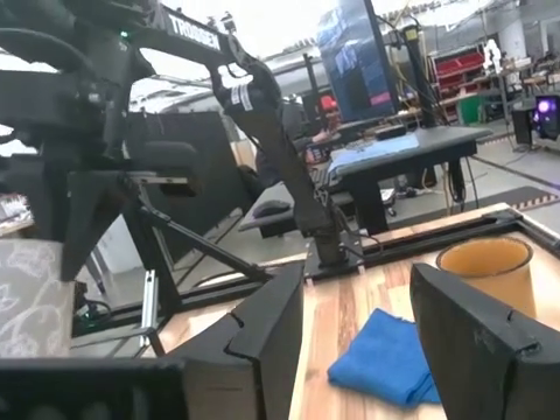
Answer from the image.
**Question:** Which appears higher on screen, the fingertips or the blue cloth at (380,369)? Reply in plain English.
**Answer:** In the photo, the fingertips appear higher than the blue cloth at (380,369).

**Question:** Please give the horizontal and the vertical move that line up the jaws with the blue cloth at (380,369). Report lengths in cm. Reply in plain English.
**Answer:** 6.0 cm right and 27.5 cm down in the tool frame.

